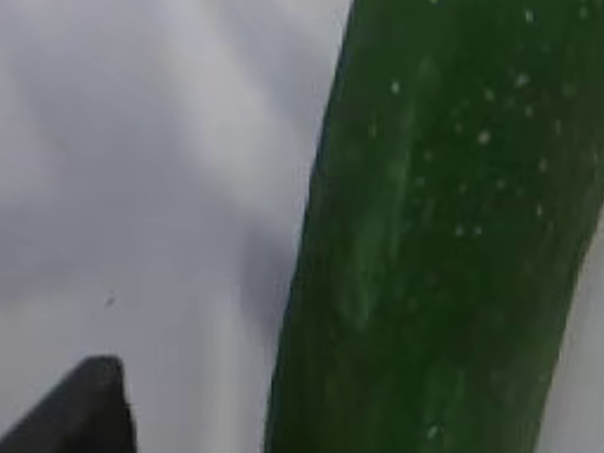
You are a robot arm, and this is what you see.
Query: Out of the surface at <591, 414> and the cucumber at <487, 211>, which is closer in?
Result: the cucumber at <487, 211>
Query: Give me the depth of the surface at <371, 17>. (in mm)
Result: 169 mm
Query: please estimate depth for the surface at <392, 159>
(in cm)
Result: 17 cm
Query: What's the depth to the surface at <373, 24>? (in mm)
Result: 168 mm
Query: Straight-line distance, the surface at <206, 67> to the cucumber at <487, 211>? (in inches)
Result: 3 in
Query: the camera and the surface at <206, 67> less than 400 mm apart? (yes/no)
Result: yes
